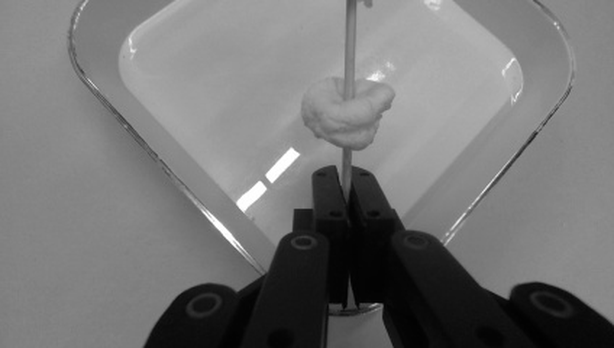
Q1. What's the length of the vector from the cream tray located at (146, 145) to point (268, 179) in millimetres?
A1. They're about 42mm apart.

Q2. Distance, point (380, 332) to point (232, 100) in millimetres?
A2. It comes to 102mm.

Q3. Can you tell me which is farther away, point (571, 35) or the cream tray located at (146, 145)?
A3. Point (571, 35) is farther.

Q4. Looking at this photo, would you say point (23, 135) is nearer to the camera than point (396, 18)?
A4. Yes.

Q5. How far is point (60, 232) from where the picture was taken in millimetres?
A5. It's 110mm away.

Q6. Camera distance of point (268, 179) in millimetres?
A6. Depth: 118mm.

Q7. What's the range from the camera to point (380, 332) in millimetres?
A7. Somewhere near 109mm.

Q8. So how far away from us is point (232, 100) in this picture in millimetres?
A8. It's about 125mm away.

